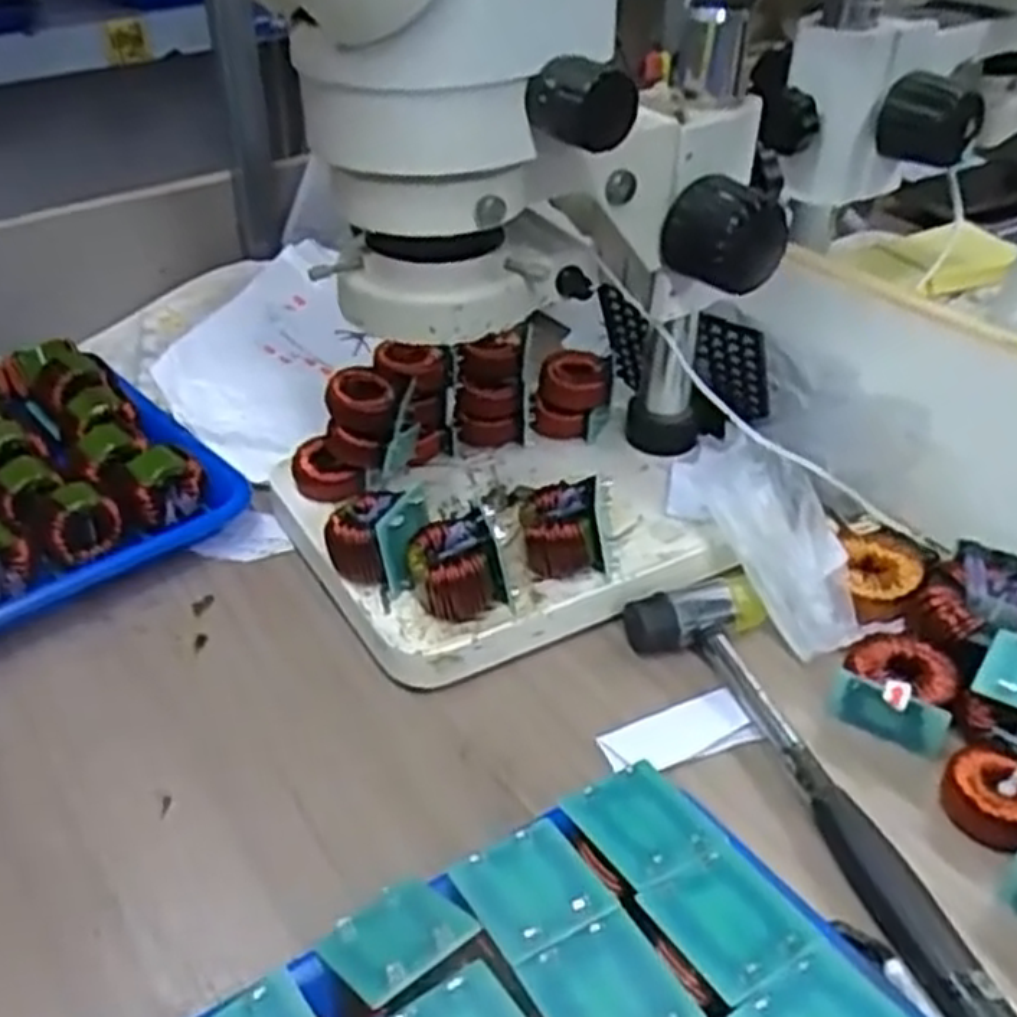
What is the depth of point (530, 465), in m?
0.53
